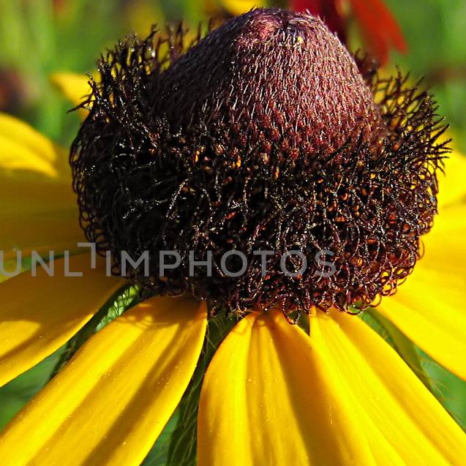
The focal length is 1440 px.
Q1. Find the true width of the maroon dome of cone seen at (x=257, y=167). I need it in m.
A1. 0.022 meters

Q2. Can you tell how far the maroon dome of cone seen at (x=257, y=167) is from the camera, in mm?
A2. 85 millimeters

